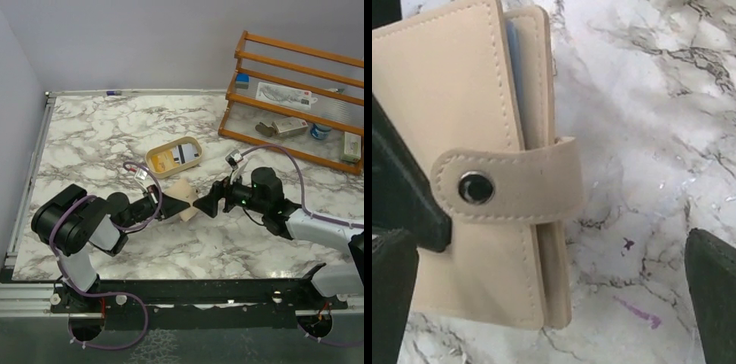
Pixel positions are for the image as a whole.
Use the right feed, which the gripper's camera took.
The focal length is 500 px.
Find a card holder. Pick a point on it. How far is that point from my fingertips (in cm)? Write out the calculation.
Where the fingertips would meet: at (547, 241), depth ~ 14.9 cm
Card holder: at (444, 84), depth ~ 15.9 cm
Forward = object depth - fingertip depth = 15.9 - 14.9 = 1.0 cm
Right of the fingertips ~ -3.3 cm
Down from the fingertips ~ -4.9 cm
Distance = sqrt(forward**2 + right**2 + down**2) = sqrt(1.0**2 + (-3.3)**2 + (-4.9)**2) = 6.0 cm
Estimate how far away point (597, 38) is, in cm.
30.0
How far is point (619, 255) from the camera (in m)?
0.251
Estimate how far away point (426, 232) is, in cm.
17.0
